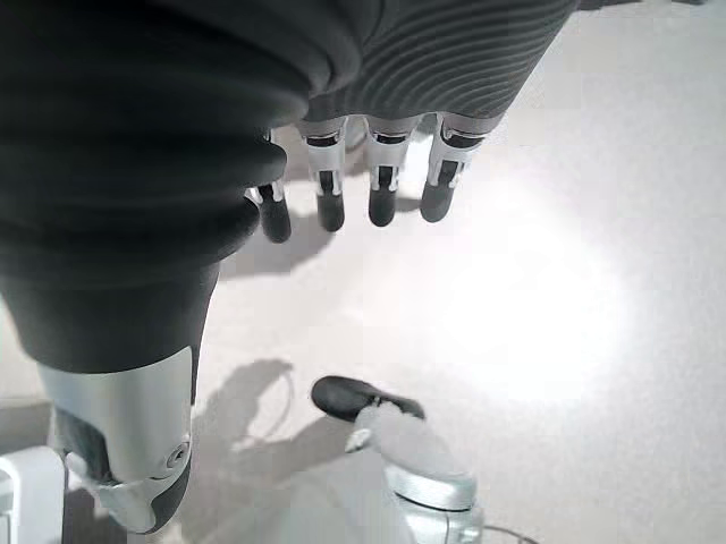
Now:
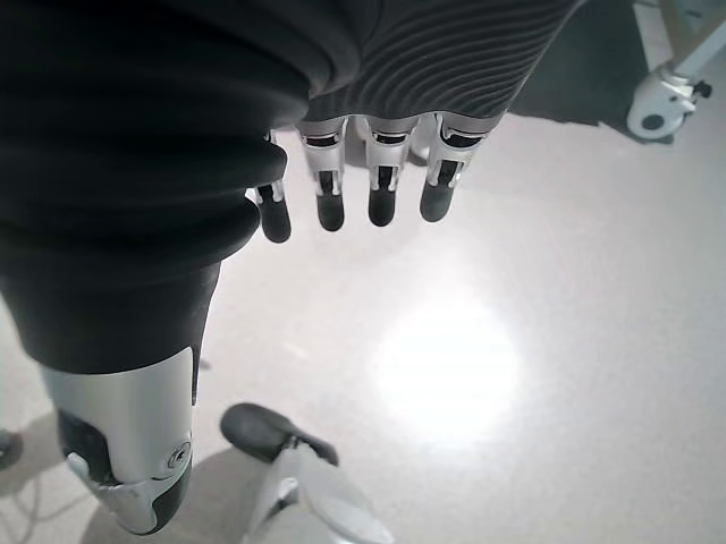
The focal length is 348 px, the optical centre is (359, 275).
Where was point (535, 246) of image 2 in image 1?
[545, 168]
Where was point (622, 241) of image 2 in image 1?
[635, 128]
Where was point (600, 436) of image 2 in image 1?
[677, 335]
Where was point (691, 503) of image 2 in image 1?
out of view
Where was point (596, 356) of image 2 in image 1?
[646, 256]
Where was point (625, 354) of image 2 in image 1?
[677, 243]
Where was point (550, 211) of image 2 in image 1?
[548, 126]
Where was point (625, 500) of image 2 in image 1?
out of view
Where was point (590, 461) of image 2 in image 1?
[674, 364]
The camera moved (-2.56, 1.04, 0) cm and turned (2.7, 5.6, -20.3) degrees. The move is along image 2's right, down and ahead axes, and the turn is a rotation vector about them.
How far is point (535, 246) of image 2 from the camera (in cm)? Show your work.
Match in image 1: (545, 168)
Lens distortion: small
Without the rotation = (545, 168) rotated by (-2.7, -5.6, 20.3) degrees = (523, 251)
Shift in x = 523 - 535 = -12 px
Pixels from centre = 523 - 359 = 164 px
Depth = (focal length * move right - pixels from centre * move ahead) / shift = (348 * (-2.56) - 164 * 0) / (-12) = (-890.88 - 0) / (-12) = -890.88 / (-12) = 74.2 cm
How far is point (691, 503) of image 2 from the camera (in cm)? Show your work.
Match in image 1: out of view, so can't triangulate
Estimated depth ≈ 58.3 cm
